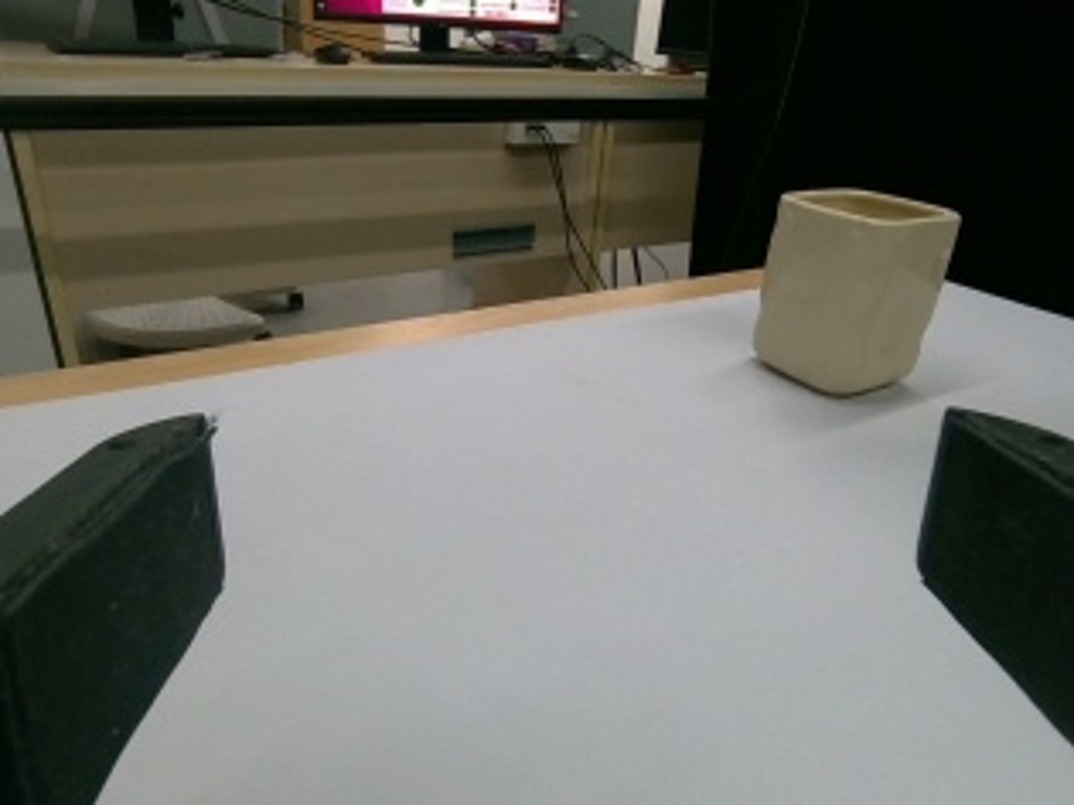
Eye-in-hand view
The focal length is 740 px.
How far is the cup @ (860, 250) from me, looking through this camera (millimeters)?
The camera is 405 millimeters from the cup @ (860, 250).
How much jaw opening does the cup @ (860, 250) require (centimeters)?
It measures about 10.0 centimeters.
